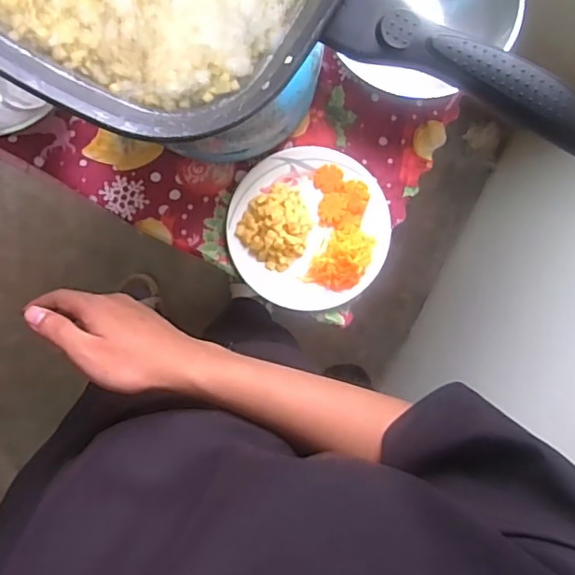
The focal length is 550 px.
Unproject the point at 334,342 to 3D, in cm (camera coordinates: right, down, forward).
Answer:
(12.2, 13.7, 142.5)

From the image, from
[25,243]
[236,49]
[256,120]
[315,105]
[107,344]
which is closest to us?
[236,49]

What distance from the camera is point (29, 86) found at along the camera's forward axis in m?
0.319

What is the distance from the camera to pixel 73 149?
2.307 feet

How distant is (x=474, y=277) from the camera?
44.76 inches

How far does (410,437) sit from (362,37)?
10.46 inches

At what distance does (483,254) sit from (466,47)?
0.916 meters

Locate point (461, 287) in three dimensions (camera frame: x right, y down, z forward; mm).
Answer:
(380, -2, 1178)

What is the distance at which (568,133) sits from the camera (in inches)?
11.56

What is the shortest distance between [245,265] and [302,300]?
0.088m

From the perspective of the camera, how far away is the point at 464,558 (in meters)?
0.234

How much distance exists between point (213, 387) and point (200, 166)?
38.4cm

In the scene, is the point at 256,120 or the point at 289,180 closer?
the point at 256,120

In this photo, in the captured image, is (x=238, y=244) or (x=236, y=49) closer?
(x=236, y=49)

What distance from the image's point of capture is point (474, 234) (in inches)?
49.46

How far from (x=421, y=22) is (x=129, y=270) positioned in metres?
1.229

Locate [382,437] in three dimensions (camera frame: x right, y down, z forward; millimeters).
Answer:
(69, 106, 405)

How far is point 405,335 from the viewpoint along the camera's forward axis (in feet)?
4.733

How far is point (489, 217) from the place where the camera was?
1.218 meters

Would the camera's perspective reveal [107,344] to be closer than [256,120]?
Yes

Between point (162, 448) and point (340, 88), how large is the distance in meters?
0.518

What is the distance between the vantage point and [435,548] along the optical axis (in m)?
0.243

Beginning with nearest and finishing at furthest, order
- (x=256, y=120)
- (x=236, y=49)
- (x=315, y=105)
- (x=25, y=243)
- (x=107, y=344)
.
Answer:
(x=236, y=49), (x=107, y=344), (x=256, y=120), (x=315, y=105), (x=25, y=243)
